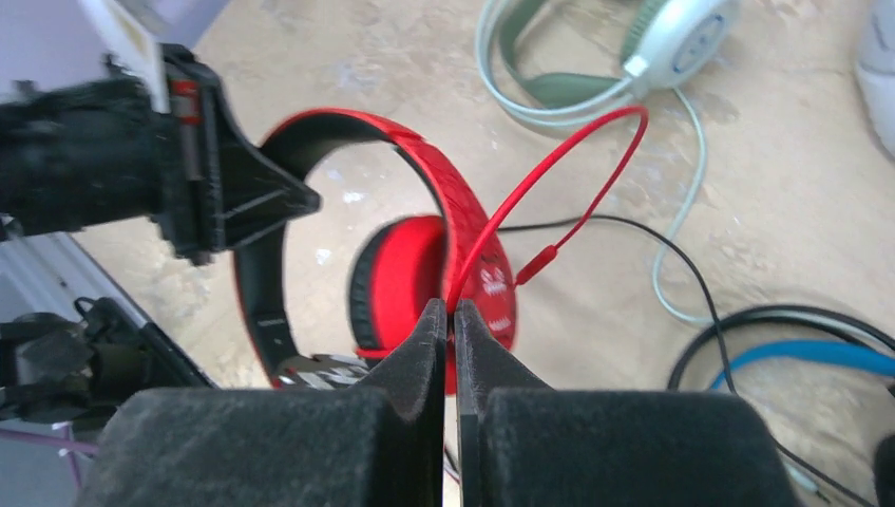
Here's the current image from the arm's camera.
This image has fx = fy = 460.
Input: Is the mint-green headset at <679, 31> on the right-hand or left-hand side of the red-and-black headphones at <412, 256> in this picture? Answer in JSON.
Output: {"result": "right"}
Input: The red-and-black headphones at <412, 256> doesn't move, so does the mint-green headset at <679, 31> have to travel farther from the camera or closer to the camera to get to it? Answer in JSON.
Output: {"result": "closer"}
Input: If the robot picked up the red-and-black headphones at <412, 256> and carried it over to the mint-green headset at <679, 31>, would it move up or down in the image? Answer in JSON.
Output: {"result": "up"}
